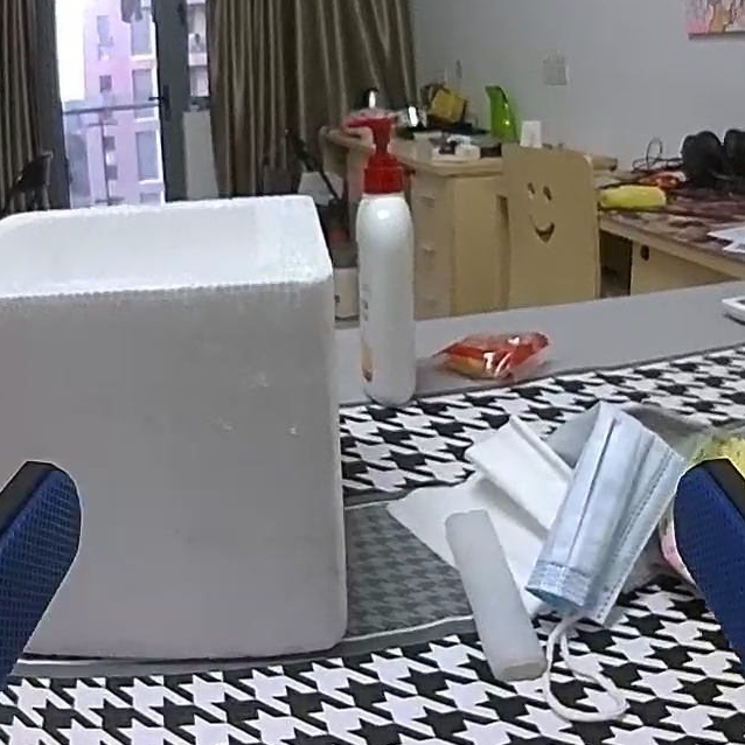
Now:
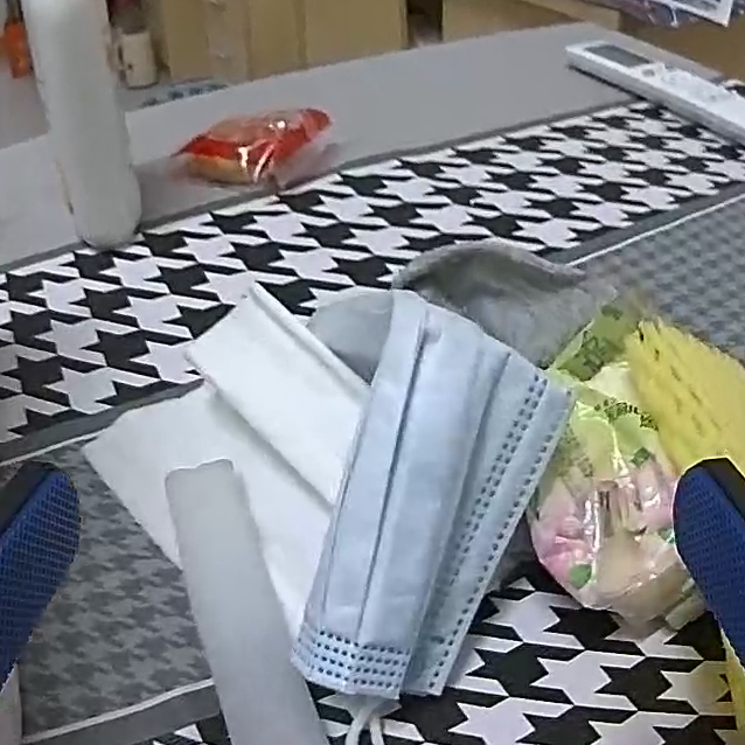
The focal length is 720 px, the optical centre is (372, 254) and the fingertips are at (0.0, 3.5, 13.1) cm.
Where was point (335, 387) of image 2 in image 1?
[555, 474]
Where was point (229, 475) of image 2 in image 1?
[486, 519]
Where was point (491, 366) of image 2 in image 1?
[645, 442]
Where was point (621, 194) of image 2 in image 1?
out of view
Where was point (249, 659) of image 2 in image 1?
[495, 601]
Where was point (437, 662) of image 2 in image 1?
[603, 603]
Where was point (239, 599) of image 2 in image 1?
[490, 575]
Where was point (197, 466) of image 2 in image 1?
[467, 512]
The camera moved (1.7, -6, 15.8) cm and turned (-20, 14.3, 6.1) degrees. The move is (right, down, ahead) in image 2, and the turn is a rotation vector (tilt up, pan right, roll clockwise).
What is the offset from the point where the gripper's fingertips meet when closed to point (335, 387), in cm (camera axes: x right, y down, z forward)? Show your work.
Same point in image 1: (555, 474)
Lens distortion: too large to triangulate
Depth: about 21.1 cm
Right of the camera = (x - centre x) * depth / focal length = (335 - 372) * 21.1 / 720 = -1.1 cm
Down from the camera = (y - centre y) * depth / focal length = (387 - 254) * 21.1 / 720 = 3.9 cm
Offset = (right, down, depth) - fingertips = (-1.1, 3.9, 21.1) - (0.0, 3.5, 13.1) = (-1.1, 0.4, 8.0) cm
Is that point where the fingertips would close? no
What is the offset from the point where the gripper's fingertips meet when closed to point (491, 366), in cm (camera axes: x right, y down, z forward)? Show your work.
Same point in image 1: (645, 442)
Lens distortion: too large to triangulate
Depth: about 15.6 cm
Right of the camera = (x - centre x) * depth / focal length = (491 - 372) * 15.6 / 720 = 2.6 cm
Down from the camera = (y - centre y) * depth / focal length = (366 - 254) * 15.6 / 720 = 2.4 cm
Offset = (right, down, depth) - fingertips = (2.6, 2.4, 15.6) - (0.0, 3.5, 13.1) = (2.6, -1.1, 2.5) cm
Is that point where the fingertips would close? no
